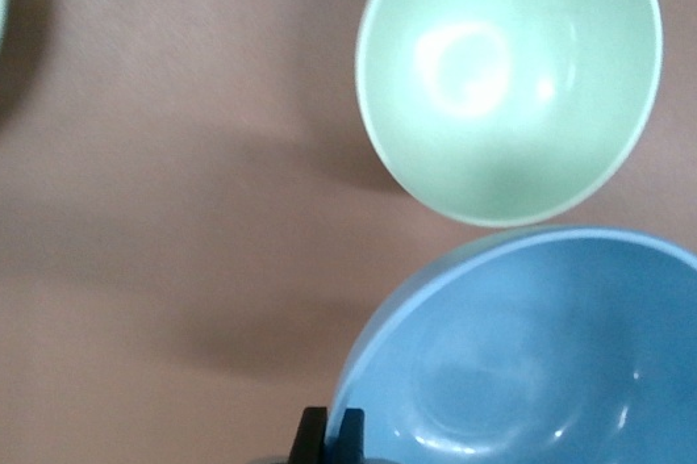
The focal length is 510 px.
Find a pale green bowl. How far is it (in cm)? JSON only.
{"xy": [510, 54], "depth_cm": 25.7}
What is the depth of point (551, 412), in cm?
19.1
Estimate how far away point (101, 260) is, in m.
0.276
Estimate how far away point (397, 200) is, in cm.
28.5
